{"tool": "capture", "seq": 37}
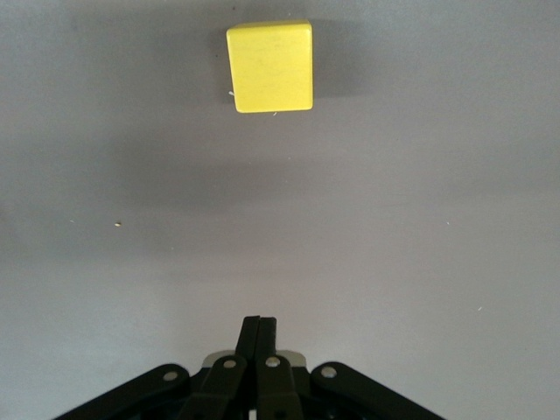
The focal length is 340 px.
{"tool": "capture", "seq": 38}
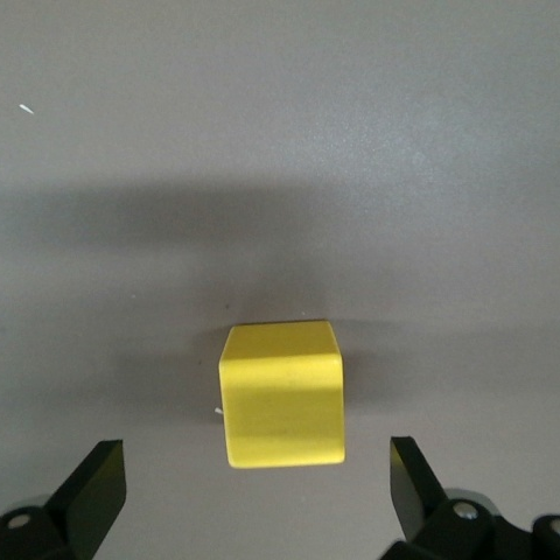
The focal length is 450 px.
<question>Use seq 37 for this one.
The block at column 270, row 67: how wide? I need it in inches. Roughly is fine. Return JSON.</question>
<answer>{"result_in": 2}</answer>
